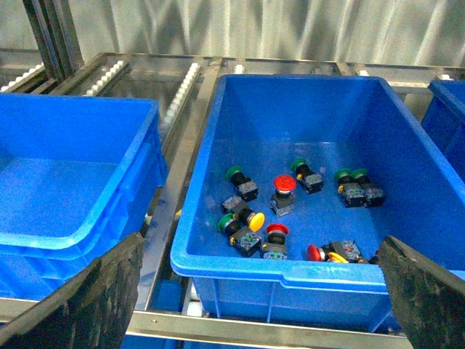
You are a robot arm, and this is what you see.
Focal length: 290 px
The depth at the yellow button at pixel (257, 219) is 512 millimetres.
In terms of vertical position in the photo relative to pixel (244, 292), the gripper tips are further up.
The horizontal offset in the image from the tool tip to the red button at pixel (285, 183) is 85 millimetres right.
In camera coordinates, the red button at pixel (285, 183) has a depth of 513 millimetres.
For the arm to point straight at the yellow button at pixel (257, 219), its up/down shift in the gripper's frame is 250 millimetres down.
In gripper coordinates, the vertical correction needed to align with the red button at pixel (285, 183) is 195 millimetres down.
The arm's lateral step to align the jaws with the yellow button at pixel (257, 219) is 37 millimetres right.
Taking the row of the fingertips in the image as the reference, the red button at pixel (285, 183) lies above it.
